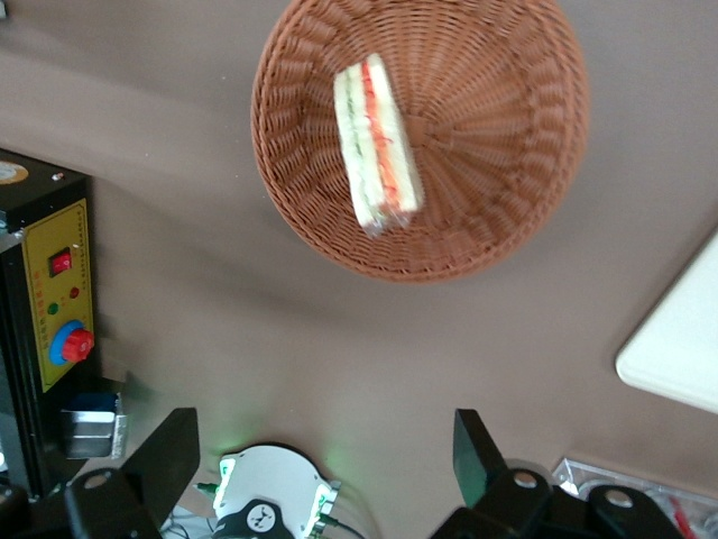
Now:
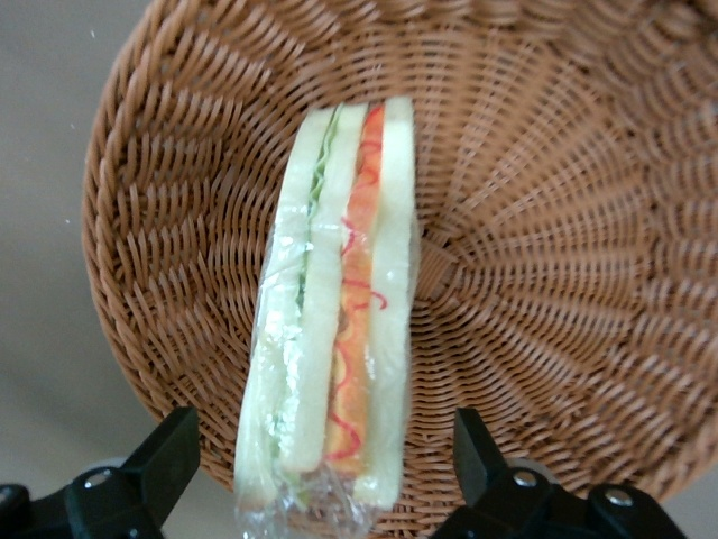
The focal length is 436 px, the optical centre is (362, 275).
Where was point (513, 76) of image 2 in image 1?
[422, 20]
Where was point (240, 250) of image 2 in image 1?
[325, 156]
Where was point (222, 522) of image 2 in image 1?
[361, 316]
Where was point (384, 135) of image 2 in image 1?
[370, 74]
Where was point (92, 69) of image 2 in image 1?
[227, 94]
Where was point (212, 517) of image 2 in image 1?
[355, 315]
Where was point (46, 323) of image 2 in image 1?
[241, 234]
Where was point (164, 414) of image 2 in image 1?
[318, 242]
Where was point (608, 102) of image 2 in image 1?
[472, 14]
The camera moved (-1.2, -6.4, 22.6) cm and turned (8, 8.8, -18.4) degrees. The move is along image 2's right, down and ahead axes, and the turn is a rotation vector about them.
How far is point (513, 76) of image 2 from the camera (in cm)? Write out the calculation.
Match in image 1: (422, 20)
Lens distortion: small
Corrected for the turn = (422, 20) rotated by (-8, -8.8, 18.4) degrees = (416, 118)
Disparity in x = 416 − 513 = -97 px
Pixels from centre = 416 − 362 = 54 px
Depth = (focal length × move right − pixels from centre × move ahead) / disparity = (436 × (-1.2) − 54 × 22.6) / (-97) = (-523.2 − 1220.4) / (-97) = -1743.6 / (-97) = 18.0 cm
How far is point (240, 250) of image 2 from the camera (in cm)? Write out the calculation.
Match in image 1: (325, 156)
Lens distortion: small
Corrected for the turn = (325, 156) rotated by (-8, -8.8, 18.4) degrees = (289, 201)
Disparity in x = 289 − 240 = 49 px
Pixels from centre = 289 − 362 = -73 px
Depth = (focal length × move right − pixels from centre × move ahead) / disparity = (436 × (-1.2) − (-73) × 22.6) / 49 = (-523.2 − (-1649.8)) / 49 = 1126.6 / 49 = 23.0 cm
